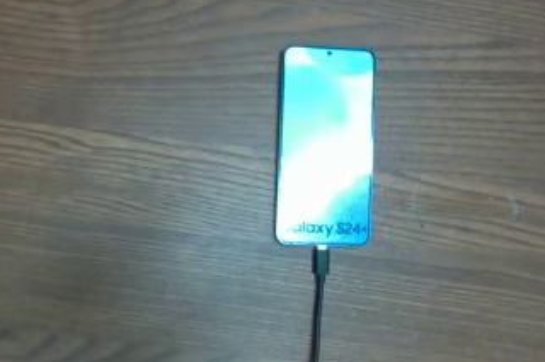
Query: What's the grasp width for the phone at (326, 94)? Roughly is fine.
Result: 76mm
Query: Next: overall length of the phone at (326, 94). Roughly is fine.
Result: 155mm
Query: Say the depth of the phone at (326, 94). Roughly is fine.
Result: 438mm
